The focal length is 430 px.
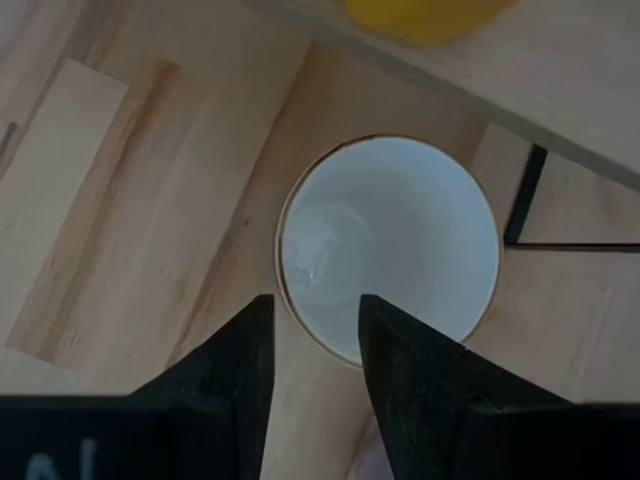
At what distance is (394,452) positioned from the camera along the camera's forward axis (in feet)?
0.278

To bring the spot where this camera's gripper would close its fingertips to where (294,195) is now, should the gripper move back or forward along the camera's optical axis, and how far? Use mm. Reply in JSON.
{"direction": "forward", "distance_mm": 59}

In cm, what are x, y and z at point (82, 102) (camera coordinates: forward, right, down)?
(25.9, -15.0, -8.7)

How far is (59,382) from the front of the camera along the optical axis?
246 mm

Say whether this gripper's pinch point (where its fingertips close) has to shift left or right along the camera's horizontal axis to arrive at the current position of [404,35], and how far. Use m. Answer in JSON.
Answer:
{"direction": "right", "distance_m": 0.027}

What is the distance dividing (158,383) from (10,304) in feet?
0.801

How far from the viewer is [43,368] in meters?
0.245

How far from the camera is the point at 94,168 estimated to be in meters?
0.259

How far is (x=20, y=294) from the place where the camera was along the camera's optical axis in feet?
0.801

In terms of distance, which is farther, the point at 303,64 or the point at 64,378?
the point at 303,64

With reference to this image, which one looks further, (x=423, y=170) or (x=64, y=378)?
(x=64, y=378)

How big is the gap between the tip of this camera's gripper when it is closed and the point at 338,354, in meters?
0.059

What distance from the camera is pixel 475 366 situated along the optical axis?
0.070 metres

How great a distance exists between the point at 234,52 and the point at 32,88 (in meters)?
0.129

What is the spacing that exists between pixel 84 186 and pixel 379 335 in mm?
236

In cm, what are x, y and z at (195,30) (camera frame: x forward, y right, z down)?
(27.9, -8.3, -13.9)

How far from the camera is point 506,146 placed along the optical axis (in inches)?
12.84

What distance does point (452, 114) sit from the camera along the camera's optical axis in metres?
0.320

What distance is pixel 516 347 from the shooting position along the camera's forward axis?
1.046 feet

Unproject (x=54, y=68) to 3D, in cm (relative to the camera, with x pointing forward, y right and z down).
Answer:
(25.7, -16.7, -10.8)

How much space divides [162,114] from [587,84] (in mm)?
227

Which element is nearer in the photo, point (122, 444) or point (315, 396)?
point (122, 444)

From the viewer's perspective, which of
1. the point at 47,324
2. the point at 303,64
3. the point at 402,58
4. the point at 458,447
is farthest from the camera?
the point at 303,64

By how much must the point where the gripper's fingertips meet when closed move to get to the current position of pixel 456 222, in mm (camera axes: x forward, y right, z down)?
(87, 59, -28)

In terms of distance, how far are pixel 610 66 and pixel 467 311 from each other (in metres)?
0.112

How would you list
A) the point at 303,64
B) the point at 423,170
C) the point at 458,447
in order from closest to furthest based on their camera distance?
the point at 458,447 < the point at 423,170 < the point at 303,64

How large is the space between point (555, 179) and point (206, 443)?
0.351 m
